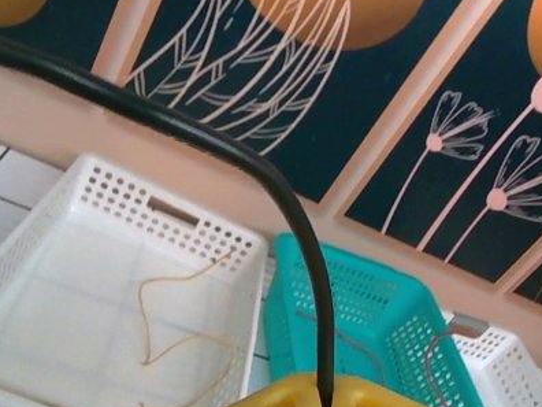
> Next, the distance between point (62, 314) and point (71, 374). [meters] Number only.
0.072
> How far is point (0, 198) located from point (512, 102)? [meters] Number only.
0.654
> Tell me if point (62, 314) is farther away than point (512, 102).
no
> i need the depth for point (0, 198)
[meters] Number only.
0.656
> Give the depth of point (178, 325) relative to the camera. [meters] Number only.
0.636
